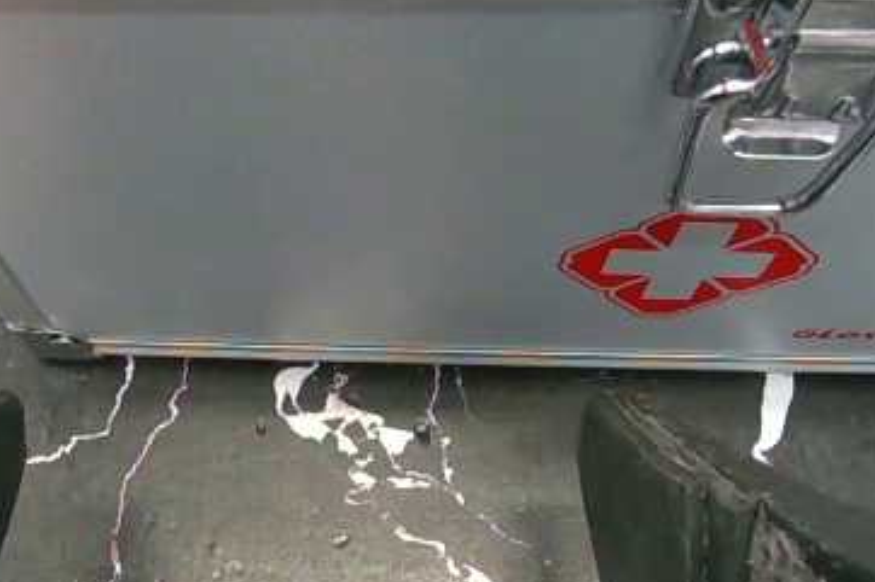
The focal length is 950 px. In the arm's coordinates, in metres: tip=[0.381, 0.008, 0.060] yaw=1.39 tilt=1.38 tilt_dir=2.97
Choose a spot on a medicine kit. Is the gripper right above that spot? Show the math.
Medicine kit: pixel (298, 167)
Where the gripper would land: (318, 496)
Offset right in the picture ≈ 0.003 m
Offset up in the picture ≈ 0.025 m
Picture right, in the arm's axes = (cos(yaw), sin(yaw)) = (cos(1.39), sin(1.39)) = (0.180, 0.984)
Picture up, in the arm's axes = (-sin(yaw), cos(yaw)) = (-0.984, 0.180)
Move = offset right × picture right + offset up × picture up = 0.003 × (0.180, 0.984) + 0.025 × (-0.984, 0.180) = (-0.024, 0.007) m
New position = tip + move = (0.381, 0.008) + (-0.024, 0.007) = (0.357, 0.015) m
Length of the move = √((-0.024)² + 0.007²) = 0.025 m
Lined up (within 0.02 m)? 0.025 ≥ 0.02, so no
